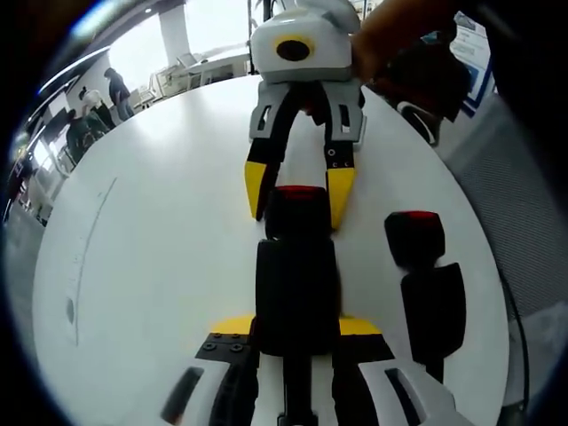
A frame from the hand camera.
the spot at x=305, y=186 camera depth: 144 millimetres
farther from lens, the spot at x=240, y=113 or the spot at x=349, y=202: The spot at x=240, y=113
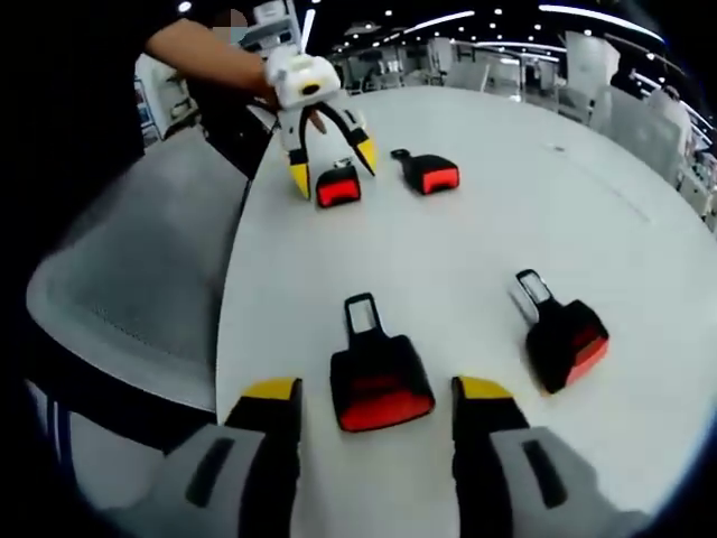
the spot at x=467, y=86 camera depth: 1049 millimetres
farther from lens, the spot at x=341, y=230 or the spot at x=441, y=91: The spot at x=441, y=91
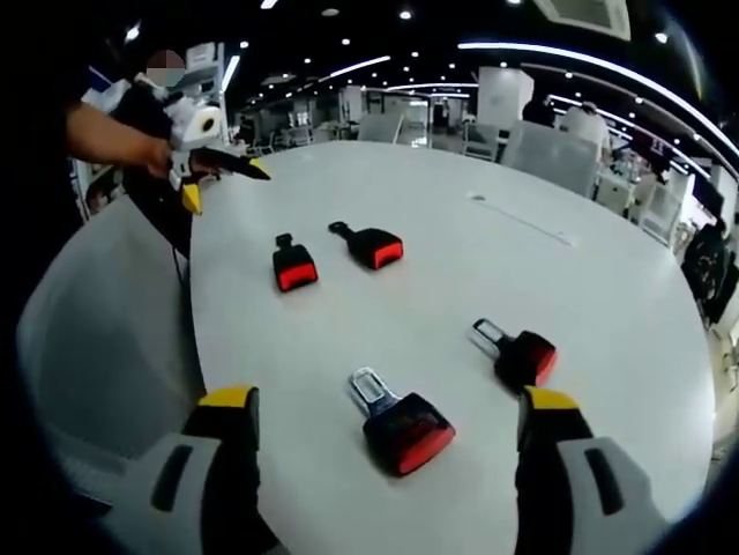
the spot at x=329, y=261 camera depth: 323 millimetres
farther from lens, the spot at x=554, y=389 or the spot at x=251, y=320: The spot at x=251, y=320
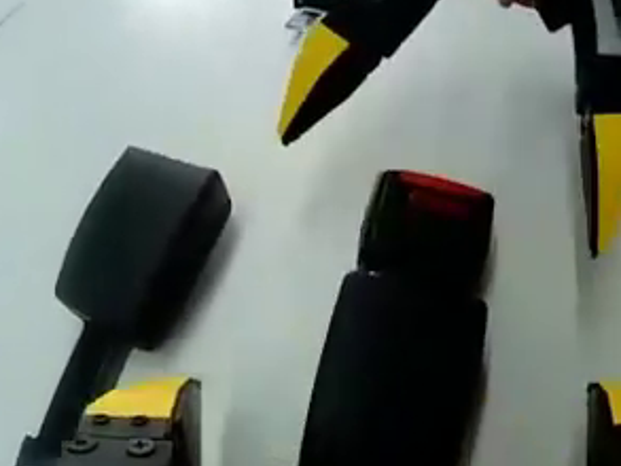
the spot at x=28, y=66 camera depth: 262 millimetres
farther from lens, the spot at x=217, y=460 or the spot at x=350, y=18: The spot at x=350, y=18
